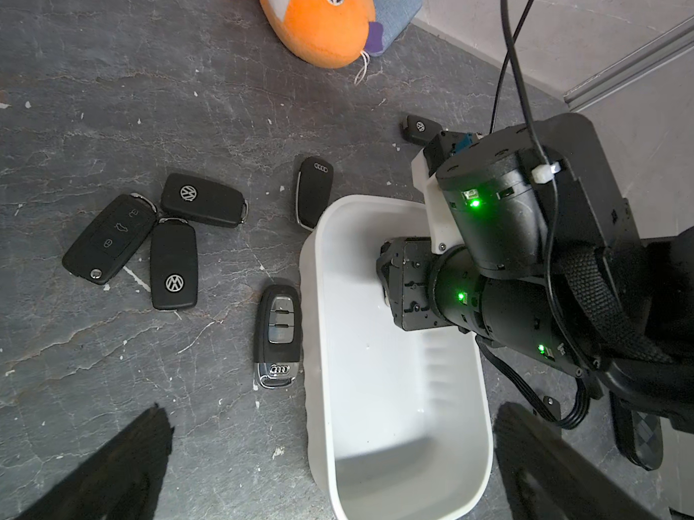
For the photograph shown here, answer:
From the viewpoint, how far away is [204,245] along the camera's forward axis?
28.7 cm

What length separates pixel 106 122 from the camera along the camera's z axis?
265 millimetres

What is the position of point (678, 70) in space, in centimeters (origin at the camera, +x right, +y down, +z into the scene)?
(58.1, -31.4, 59.9)

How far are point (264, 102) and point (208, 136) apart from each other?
7.4 centimetres

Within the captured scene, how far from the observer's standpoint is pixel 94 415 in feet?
0.748

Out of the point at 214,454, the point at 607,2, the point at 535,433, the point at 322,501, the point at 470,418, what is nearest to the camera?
the point at 535,433

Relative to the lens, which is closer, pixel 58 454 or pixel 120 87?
pixel 58 454

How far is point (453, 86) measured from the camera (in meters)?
0.525

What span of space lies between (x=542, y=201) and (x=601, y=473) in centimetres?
11.4

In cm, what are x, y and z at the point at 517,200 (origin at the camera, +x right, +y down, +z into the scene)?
(8.0, -2.7, 16.1)

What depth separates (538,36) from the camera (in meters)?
0.586

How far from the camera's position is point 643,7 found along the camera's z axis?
0.551 metres

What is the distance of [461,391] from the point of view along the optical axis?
0.345 meters

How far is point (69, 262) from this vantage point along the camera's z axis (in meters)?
0.224

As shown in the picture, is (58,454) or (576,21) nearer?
(58,454)

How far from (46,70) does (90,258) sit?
154 mm

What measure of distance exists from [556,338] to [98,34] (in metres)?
0.403

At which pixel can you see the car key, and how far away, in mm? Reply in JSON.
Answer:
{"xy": [278, 334], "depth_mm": 288}
